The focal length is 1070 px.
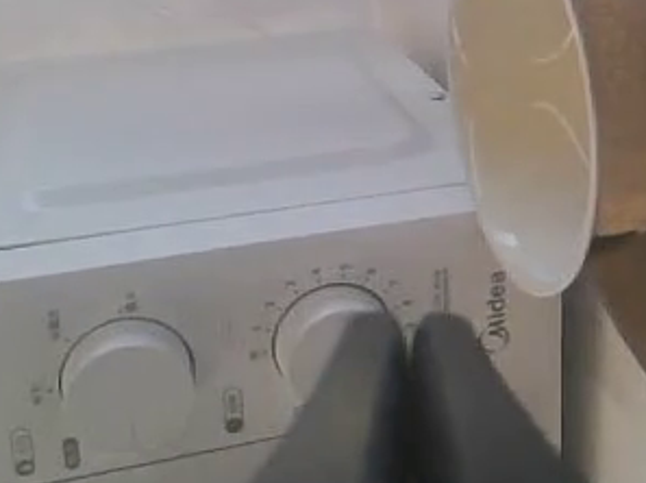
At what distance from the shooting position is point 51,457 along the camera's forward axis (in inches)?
15.87

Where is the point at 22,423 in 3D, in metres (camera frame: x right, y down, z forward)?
(-0.105, 0.063, 0.396)

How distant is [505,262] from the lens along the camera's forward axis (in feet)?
1.28

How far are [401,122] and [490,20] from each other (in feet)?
0.43

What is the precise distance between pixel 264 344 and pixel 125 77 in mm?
233

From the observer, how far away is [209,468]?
424 millimetres

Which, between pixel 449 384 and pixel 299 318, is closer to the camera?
pixel 449 384

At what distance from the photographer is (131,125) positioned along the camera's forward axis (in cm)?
51.1

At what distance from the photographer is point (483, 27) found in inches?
15.57

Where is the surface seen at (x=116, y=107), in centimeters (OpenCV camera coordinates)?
(-10.3, -6.7, 53.5)

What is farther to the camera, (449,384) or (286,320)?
(286,320)

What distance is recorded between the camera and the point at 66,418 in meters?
0.40

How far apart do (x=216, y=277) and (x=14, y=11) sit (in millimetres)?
449

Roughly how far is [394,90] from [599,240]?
203mm

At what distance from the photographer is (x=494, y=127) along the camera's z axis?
16.19 inches

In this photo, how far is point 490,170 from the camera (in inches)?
16.18

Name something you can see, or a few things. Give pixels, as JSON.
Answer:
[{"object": "bowl", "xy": [562, 96]}]

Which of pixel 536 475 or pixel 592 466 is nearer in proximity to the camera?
pixel 536 475
